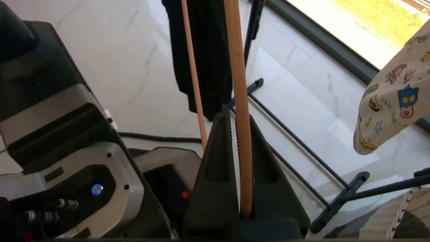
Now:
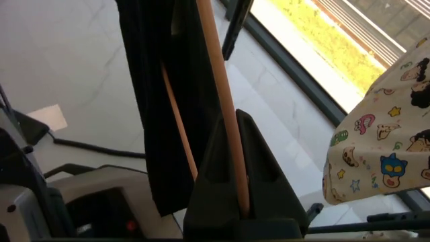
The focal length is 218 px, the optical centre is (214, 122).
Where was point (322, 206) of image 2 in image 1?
[368, 173]
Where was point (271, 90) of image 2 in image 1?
[302, 65]
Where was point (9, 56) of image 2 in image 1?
hidden
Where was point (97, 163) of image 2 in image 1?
[150, 147]
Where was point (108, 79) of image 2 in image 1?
[149, 76]
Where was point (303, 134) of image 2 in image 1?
[341, 105]
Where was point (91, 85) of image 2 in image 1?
[136, 83]
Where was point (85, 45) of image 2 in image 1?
[126, 49]
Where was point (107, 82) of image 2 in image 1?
[149, 78]
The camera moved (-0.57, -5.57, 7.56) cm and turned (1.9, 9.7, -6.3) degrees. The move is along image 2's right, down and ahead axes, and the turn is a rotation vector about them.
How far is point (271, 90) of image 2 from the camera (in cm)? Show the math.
Match in image 1: (302, 65)
Lens distortion: small
Without the rotation = (302, 65) rotated by (-1.9, -9.7, 6.3) degrees = (266, 83)
Shift in y = 83 - 90 = -7 px, too small to triangulate
Depth by eye ≈ 136.4 cm
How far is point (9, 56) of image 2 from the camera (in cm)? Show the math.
Match in image 1: hidden, so can't triangulate
Depth by eye ≈ 105.2 cm
